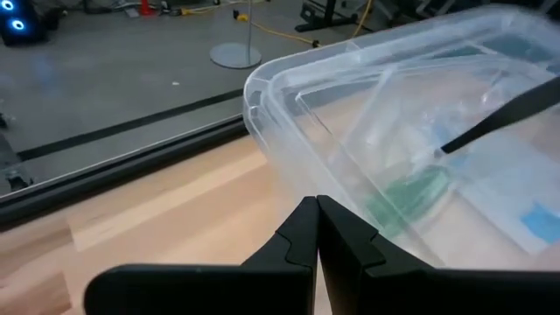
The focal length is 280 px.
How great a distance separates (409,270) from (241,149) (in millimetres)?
310

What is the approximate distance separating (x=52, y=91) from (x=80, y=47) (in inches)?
22.04

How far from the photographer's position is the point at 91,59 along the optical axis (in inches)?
77.42

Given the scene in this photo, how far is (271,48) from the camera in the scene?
2.347 m

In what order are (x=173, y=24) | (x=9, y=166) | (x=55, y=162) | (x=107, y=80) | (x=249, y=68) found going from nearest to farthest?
1. (x=9, y=166)
2. (x=55, y=162)
3. (x=107, y=80)
4. (x=249, y=68)
5. (x=173, y=24)

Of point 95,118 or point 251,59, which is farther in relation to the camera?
point 251,59

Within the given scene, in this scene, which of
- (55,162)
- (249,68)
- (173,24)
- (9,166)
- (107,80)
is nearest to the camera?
(9,166)

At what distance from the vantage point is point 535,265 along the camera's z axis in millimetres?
266

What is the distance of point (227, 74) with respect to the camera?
2.020 metres

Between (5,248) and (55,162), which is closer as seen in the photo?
(5,248)

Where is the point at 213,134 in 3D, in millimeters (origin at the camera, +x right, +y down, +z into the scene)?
(-84, -32, 347)

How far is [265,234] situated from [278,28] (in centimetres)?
266.4

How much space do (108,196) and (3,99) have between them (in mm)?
1949

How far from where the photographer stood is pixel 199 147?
339 mm

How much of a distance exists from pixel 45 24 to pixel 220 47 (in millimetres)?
1330

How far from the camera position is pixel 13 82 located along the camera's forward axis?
1.692 m

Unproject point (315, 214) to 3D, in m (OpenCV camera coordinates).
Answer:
(0.010, 0.017, 0.086)

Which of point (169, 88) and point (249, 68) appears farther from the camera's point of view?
point (249, 68)

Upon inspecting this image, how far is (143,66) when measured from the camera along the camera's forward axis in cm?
197.1

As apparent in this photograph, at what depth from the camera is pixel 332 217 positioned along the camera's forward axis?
3.25 inches

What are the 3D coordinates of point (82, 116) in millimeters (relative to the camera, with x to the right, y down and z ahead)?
(-1115, -241, 1564)

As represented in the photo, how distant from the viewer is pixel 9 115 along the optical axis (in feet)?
4.918

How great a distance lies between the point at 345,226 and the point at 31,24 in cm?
274.7
